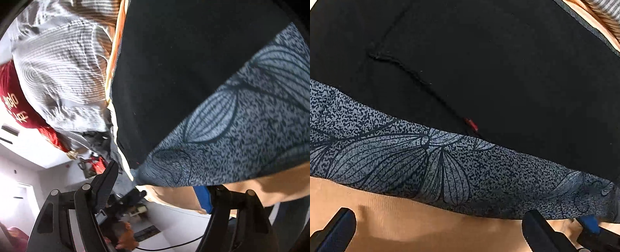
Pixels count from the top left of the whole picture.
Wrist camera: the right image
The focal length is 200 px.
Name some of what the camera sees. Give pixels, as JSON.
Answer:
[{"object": "blue-grey leaf-print side band", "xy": [404, 157]}]

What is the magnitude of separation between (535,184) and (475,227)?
2.39 inches

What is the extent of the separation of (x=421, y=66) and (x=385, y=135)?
0.050 meters

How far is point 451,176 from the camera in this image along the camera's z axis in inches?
4.44

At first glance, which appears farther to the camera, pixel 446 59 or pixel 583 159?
pixel 583 159

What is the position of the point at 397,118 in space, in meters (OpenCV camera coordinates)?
(-0.038, -0.005, 0.110)

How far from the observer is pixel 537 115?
6.19 inches

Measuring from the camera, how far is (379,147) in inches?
3.97

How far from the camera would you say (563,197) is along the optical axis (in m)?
0.162

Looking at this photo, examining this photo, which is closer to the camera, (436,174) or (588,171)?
(436,174)

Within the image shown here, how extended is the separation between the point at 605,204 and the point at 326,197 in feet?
1.042

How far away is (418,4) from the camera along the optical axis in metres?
0.131

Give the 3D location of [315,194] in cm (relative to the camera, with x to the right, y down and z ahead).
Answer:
(-9.7, 4.2, 9.8)

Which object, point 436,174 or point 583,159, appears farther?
point 583,159

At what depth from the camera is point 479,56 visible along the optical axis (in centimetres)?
14.3

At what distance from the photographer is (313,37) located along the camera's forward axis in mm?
95

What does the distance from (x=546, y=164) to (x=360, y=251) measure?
164 millimetres

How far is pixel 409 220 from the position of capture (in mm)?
127
